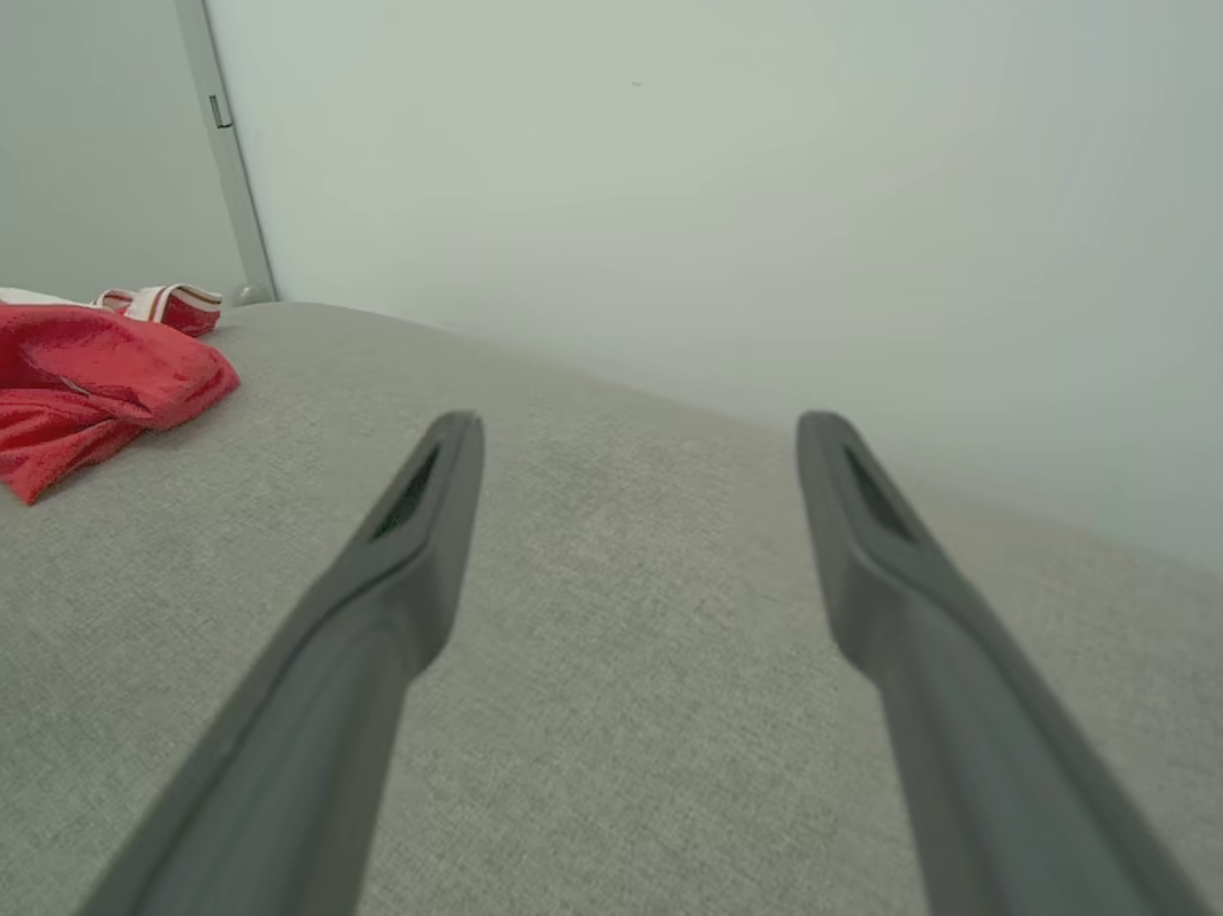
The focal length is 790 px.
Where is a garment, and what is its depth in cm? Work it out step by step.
Pixel: (29, 375)
Opposite edges: (44, 494), (52, 300)
Span in the image = sqrt((52 - 44)^2 + (494 - 300)^2) = 194 px
True span: about 10.1 cm
Depth = focal length * true span / span in the image = 790 * 10.1 / 194 = 41.1 cm
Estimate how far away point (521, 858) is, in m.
0.222
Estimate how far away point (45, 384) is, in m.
0.410
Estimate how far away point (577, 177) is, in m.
0.666
